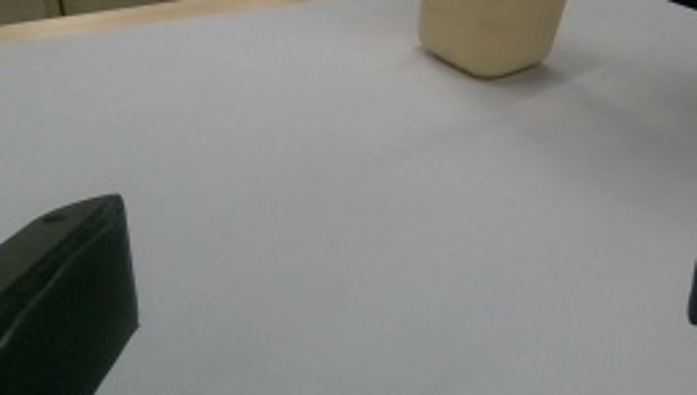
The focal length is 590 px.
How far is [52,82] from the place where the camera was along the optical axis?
356 millimetres

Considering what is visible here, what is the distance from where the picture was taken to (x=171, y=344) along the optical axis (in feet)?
0.686

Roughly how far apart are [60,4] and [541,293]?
4.918 ft

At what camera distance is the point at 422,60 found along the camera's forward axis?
1.411 ft

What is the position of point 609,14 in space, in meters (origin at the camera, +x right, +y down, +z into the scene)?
(0.254, -0.178, 0.561)

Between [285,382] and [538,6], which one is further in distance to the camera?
[538,6]

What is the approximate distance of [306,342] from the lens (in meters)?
0.215

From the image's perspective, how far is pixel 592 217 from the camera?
0.292m

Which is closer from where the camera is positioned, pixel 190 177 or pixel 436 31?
pixel 190 177

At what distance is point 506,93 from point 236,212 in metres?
0.218

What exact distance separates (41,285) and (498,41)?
0.366m

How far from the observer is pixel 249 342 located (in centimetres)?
21.3

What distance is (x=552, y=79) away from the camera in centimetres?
42.4

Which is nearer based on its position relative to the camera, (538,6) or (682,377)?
(682,377)

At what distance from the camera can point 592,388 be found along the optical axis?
0.209 m

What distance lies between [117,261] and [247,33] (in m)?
0.383

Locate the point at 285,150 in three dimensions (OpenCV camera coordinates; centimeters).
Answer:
(-3.4, -2.6, 31.8)

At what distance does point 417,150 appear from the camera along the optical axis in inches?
12.96

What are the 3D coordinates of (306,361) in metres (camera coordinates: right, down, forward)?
(-0.015, 0.057, 0.208)

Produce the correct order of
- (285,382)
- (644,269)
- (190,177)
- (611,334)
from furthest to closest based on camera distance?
(190,177) > (644,269) > (611,334) > (285,382)

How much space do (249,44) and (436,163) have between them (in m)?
0.187

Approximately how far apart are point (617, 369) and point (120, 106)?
0.940ft

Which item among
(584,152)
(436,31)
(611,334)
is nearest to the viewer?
(611,334)
